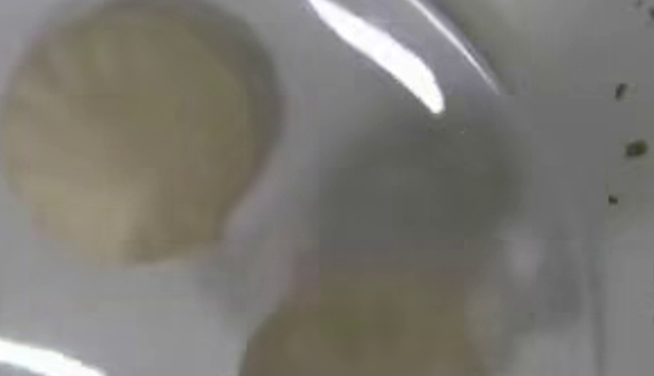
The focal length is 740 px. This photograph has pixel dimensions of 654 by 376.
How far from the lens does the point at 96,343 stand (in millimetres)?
258

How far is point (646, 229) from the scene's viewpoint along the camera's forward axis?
0.280 m

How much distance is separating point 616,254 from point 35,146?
8.31 inches

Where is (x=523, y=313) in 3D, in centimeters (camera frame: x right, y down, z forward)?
(7.1, 4.6, 26.7)

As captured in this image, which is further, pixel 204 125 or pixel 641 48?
pixel 641 48

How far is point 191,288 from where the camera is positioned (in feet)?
0.857

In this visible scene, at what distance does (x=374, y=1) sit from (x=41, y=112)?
114mm

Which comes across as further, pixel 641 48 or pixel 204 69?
pixel 641 48

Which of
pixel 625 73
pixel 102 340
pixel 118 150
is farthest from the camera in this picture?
pixel 625 73

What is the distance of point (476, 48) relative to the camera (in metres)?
0.275

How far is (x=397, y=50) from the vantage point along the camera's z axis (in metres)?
0.256

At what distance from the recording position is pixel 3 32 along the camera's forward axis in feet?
0.817

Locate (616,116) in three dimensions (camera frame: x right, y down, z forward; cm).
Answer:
(10.9, -2.7, 28.0)

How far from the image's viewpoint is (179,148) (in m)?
0.242

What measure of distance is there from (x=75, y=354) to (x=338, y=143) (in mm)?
118

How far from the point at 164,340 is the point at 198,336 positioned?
0.012m

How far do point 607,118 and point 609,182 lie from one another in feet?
0.078

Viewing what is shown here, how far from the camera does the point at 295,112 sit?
10.26 inches

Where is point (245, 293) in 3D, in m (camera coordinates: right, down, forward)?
(-0.029, 0.038, 0.263)

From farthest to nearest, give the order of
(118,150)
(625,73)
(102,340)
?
(625,73), (102,340), (118,150)

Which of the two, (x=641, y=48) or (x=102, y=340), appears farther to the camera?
(x=641, y=48)

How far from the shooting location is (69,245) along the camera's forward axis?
9.84 inches

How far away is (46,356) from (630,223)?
21.9 centimetres
